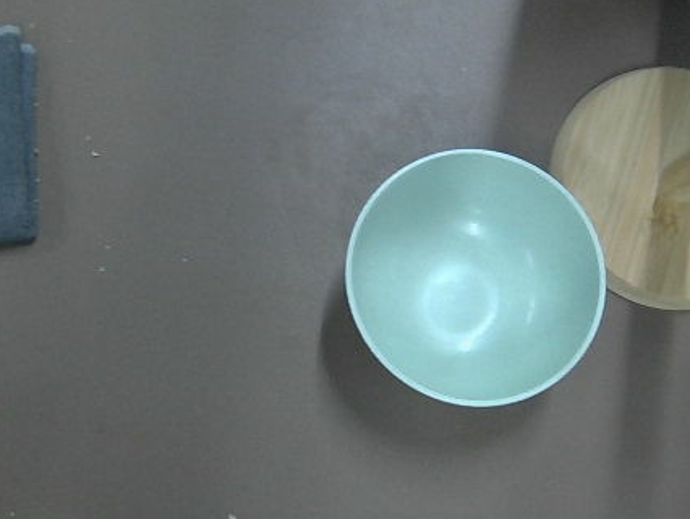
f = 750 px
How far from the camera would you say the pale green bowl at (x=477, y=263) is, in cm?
42.8 cm.
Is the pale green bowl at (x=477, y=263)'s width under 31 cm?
Yes.
